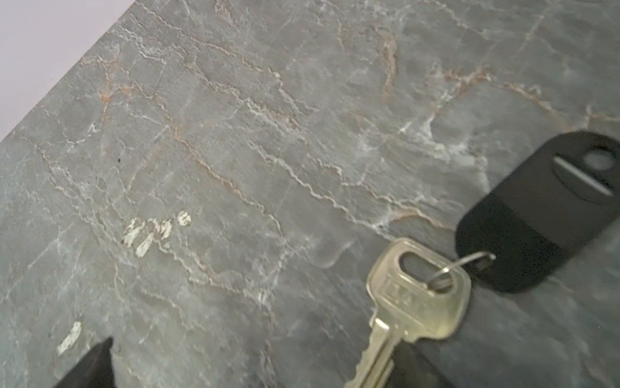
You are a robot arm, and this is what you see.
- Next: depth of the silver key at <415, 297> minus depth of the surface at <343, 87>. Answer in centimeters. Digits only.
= -3.2
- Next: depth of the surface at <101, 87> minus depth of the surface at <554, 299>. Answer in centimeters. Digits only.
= 10.5
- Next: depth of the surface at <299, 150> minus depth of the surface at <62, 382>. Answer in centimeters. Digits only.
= 6.3
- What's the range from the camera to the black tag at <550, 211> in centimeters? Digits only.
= 10.9
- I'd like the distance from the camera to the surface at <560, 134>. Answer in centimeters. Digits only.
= 11.4
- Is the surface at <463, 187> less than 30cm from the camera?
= Yep
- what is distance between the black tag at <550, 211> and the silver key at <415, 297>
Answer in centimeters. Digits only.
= 4.0
